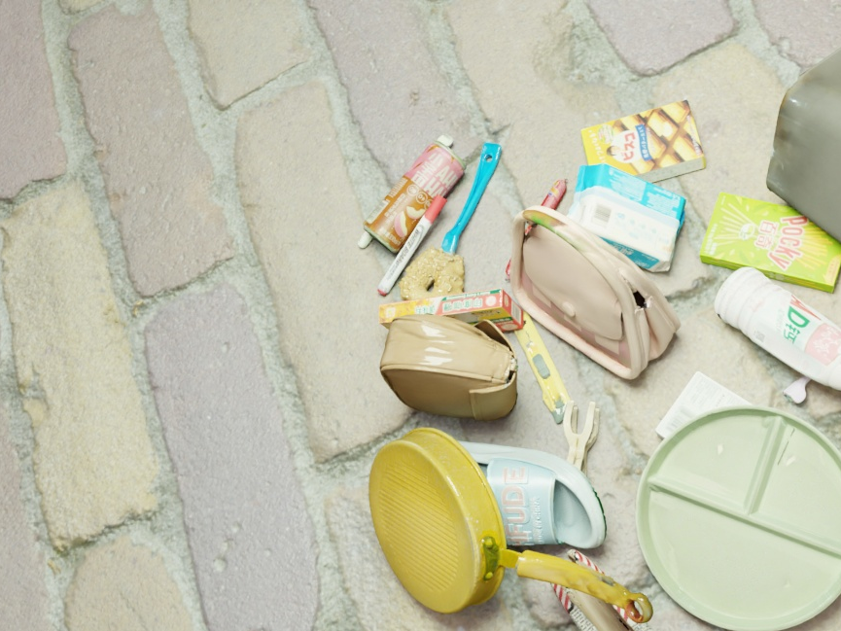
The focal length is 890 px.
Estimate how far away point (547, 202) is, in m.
1.104
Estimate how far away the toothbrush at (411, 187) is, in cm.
117.8
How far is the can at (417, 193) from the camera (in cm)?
114.4
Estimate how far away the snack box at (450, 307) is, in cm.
106.1
